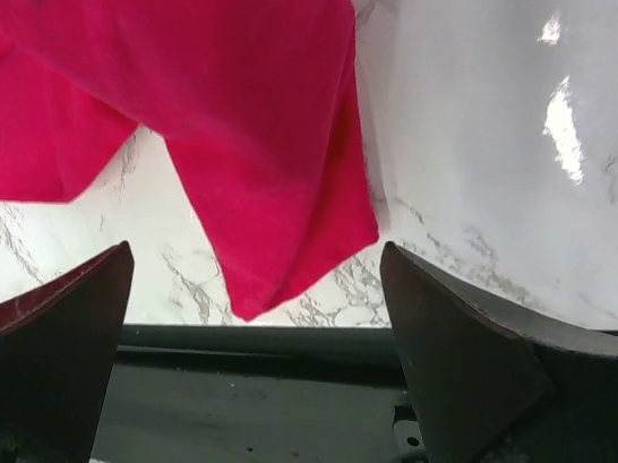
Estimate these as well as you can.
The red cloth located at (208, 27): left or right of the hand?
left
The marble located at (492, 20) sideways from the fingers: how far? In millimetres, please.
right 86 millimetres
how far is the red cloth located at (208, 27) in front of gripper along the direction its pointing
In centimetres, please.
4.2 centimetres
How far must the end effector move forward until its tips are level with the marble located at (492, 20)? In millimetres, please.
67 millimetres
